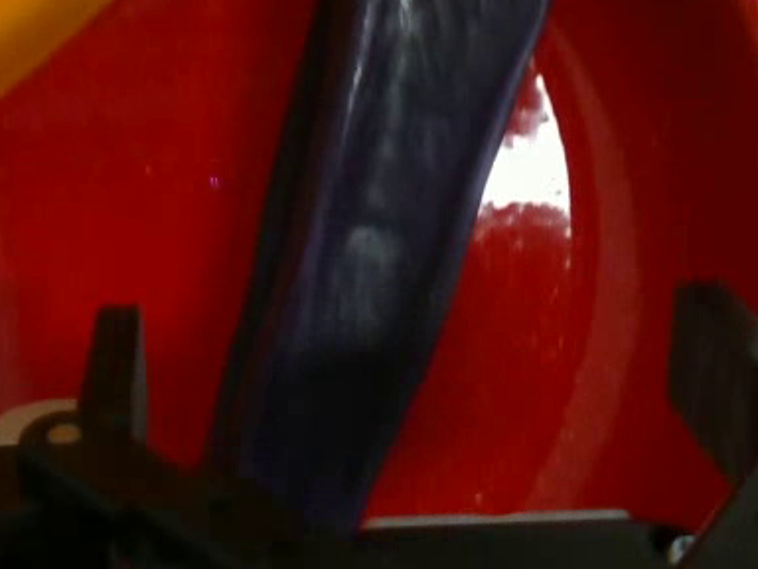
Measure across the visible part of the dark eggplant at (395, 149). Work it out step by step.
Physical span: about 3.9 cm
Edges: (289, 118), (486, 176)
Span in the image = sqrt((486 - 289)^2 + (176 - 118)^2) = 205 px
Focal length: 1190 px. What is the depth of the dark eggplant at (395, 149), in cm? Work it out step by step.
Distance from the camera = focal length * physical span / span in the image = 1190 * 3.9 / 205 = 22.6 cm
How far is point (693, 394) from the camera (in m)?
0.18
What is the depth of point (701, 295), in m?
0.18
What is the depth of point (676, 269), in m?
0.24
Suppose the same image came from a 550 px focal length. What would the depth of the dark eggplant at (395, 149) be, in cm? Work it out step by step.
Distance from the camera = focal length * physical span / span in the image = 550 * 3.9 / 205 = 10.5 cm
